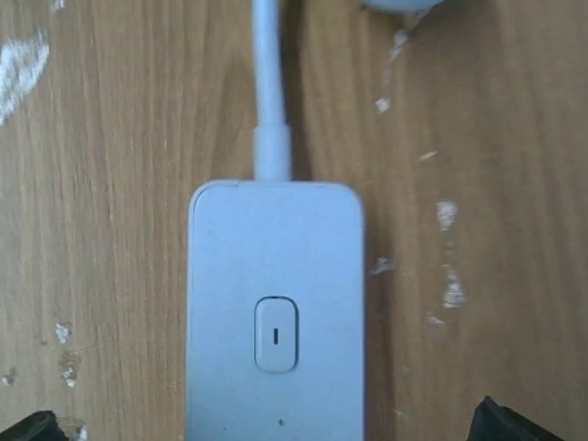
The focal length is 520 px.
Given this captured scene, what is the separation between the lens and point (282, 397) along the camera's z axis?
0.399 feet

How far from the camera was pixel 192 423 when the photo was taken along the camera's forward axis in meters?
0.119

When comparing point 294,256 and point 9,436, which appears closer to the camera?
point 9,436

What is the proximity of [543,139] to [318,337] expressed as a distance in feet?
0.334

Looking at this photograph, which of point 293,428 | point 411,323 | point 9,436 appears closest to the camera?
point 9,436

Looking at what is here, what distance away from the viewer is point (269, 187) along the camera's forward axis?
129 millimetres

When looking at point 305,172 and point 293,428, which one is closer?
point 293,428

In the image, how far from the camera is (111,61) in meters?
0.157

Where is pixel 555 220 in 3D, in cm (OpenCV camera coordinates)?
(8.2, 0.0, 16.7)

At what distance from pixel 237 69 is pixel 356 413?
10.5cm

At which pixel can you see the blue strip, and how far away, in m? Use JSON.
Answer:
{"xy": [274, 363], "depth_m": 0.122}

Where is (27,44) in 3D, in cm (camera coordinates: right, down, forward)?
(-8.0, -5.3, 15.4)

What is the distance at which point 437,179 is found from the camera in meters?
0.164

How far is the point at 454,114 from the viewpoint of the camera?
16.8 cm

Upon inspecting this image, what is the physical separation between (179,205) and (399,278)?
70 mm

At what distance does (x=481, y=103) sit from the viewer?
16.9 cm

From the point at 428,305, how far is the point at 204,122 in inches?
3.45

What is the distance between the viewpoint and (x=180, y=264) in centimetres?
15.1
